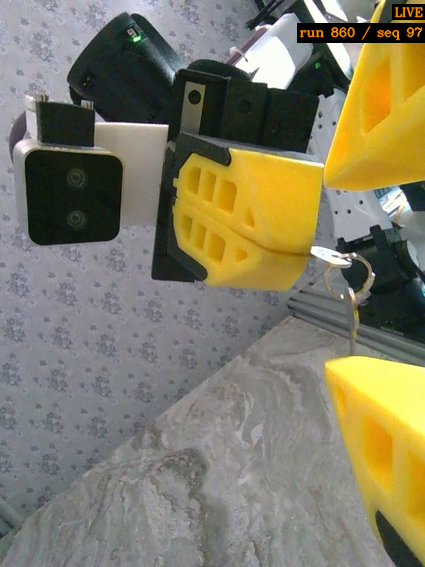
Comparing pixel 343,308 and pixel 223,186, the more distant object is pixel 343,308.
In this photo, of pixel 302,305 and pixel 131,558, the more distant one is pixel 302,305.
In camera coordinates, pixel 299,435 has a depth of 43.3 cm.
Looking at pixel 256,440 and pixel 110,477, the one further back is pixel 110,477.
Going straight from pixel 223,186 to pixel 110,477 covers 62.5 cm.
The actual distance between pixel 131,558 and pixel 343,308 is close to 48.9 cm.
